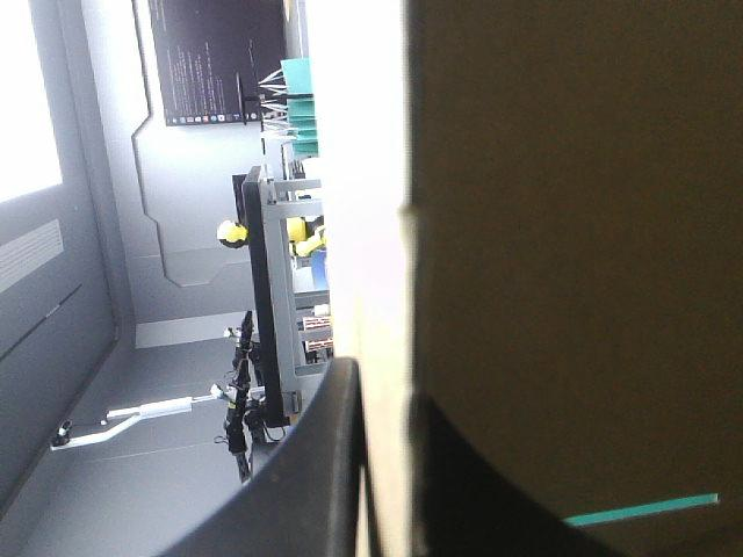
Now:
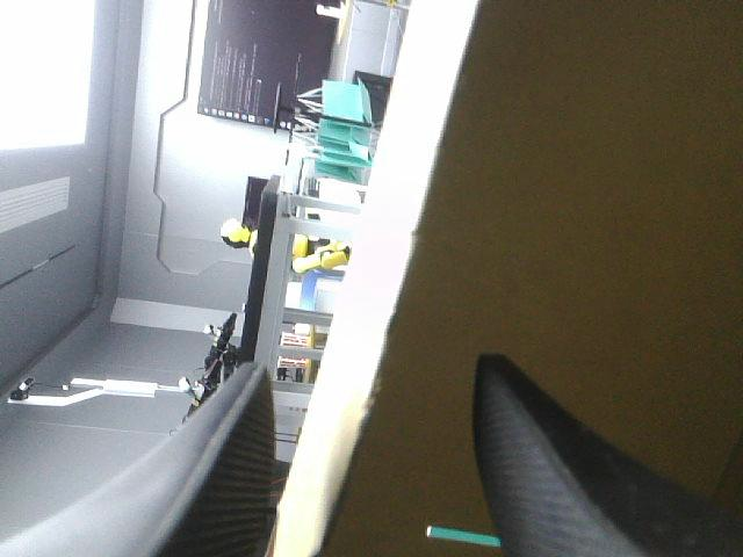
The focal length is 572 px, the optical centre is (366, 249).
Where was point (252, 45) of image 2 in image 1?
[203, 45]
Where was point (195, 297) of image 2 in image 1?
[211, 307]
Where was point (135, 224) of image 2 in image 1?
[134, 250]
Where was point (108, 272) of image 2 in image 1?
[120, 302]
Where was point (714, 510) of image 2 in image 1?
on the gripper
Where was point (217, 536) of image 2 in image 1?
on the gripper
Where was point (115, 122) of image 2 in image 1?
[88, 154]
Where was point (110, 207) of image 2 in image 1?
[106, 238]
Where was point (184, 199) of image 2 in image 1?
[175, 213]
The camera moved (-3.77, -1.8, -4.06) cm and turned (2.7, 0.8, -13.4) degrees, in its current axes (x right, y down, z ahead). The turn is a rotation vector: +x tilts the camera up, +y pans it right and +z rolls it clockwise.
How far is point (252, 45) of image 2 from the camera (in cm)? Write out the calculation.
Same point in image 1: (203, 45)
Lens distortion: small
Corrected for the turn = (203, 45) rotated by (-2.7, -0.8, 13.4) degrees = (245, 42)
Disparity in x = 245 - 252 = -7 px, too small to triangulate
Depth by eye ~ 429.6 cm
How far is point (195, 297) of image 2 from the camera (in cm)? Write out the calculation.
Same point in image 1: (211, 307)
Lens distortion: small
Corrected for the turn = (211, 307) rotated by (-2.7, -0.8, 13.4) degrees = (189, 296)
Disparity in x = 189 - 195 = -6 px, too small to triangulate
Depth by eye ~ 493.7 cm
